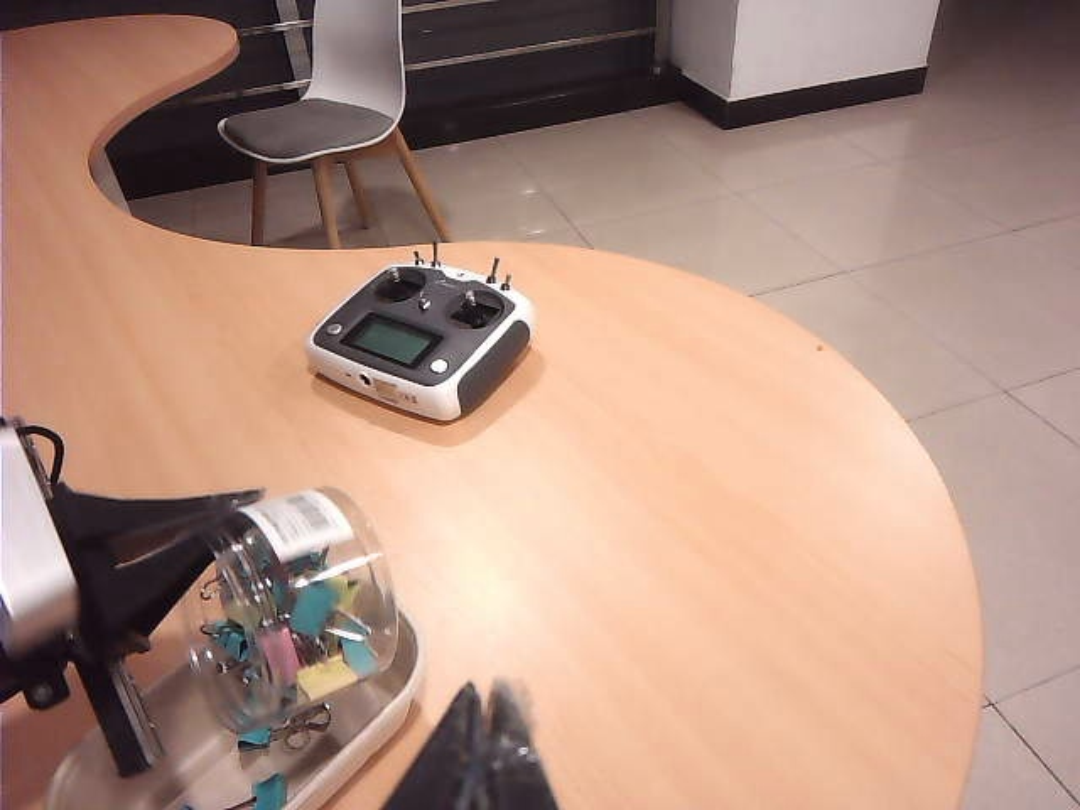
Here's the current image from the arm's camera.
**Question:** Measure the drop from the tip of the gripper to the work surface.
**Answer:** 0.325 m.

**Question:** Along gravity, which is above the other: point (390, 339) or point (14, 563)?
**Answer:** Point (14, 563).

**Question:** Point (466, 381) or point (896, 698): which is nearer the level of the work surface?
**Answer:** Point (896, 698).

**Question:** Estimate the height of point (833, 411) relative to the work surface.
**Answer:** 0.000 m.

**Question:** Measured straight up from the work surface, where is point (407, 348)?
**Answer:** 0.045 m.

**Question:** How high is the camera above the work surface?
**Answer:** 0.414 m.

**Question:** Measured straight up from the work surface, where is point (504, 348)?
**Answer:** 0.037 m.

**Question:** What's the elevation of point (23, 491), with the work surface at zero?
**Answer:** 0.218 m.

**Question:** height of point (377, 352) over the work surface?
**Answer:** 0.042 m.

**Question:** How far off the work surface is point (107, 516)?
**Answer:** 0.170 m.

